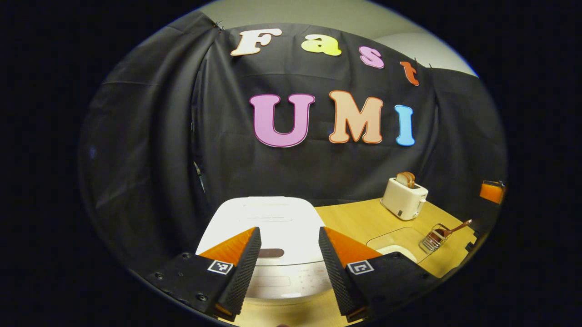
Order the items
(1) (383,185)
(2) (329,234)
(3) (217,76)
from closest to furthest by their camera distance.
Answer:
(2) (329,234) → (3) (217,76) → (1) (383,185)

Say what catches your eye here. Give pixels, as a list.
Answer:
- rice cooker [268, 227]

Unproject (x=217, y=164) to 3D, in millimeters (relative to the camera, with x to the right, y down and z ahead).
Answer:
(-351, -10, 635)

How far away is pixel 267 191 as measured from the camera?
0.80 m

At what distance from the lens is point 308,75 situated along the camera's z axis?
61.0cm

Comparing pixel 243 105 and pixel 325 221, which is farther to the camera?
pixel 243 105

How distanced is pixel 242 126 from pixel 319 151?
16.68 inches

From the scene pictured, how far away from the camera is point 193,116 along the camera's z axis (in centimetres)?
53.9

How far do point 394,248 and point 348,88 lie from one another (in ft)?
2.82

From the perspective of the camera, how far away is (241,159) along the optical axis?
0.70m

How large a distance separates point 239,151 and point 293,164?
290 mm

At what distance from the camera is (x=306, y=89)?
63.5 cm

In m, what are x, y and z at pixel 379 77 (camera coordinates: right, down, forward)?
(0.564, -0.639, 0.619)

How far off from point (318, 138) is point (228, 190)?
554mm

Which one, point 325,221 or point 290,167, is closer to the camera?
point 325,221

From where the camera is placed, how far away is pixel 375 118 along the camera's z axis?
2.275 feet

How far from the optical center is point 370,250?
0.08 metres

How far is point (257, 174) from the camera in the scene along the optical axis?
0.77 m
